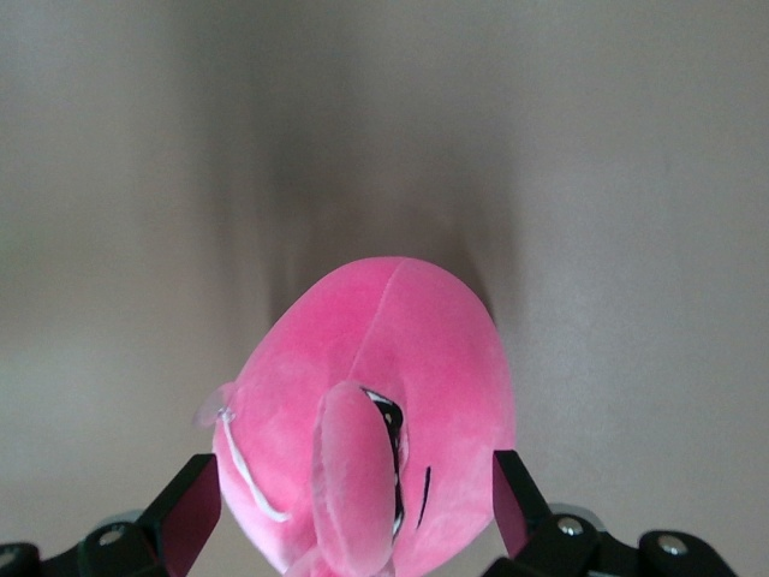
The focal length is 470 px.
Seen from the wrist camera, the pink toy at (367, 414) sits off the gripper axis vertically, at 1.1 centimeters up.
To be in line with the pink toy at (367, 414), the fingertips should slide 0.3 centimeters to the right.
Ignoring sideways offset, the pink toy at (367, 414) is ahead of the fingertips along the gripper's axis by 1.5 centimeters.
